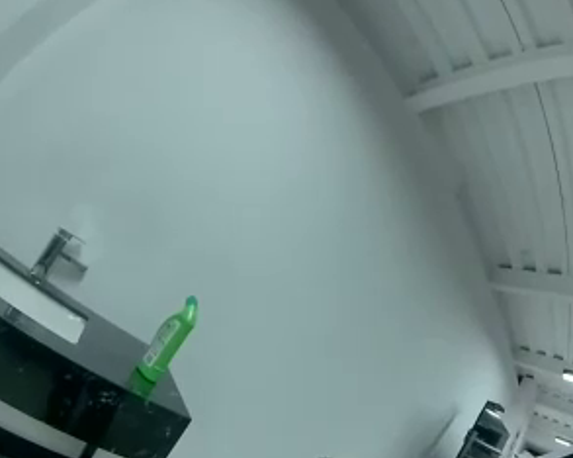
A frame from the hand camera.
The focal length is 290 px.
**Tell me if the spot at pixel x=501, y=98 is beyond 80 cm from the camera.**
yes

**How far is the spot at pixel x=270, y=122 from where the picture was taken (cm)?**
approx. 128 cm

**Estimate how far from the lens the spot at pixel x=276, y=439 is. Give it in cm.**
approx. 117 cm

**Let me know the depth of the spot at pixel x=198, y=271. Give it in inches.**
approx. 43 in

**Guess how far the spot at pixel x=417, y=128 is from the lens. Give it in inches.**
approx. 71 in

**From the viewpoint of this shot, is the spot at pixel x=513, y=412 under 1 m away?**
no

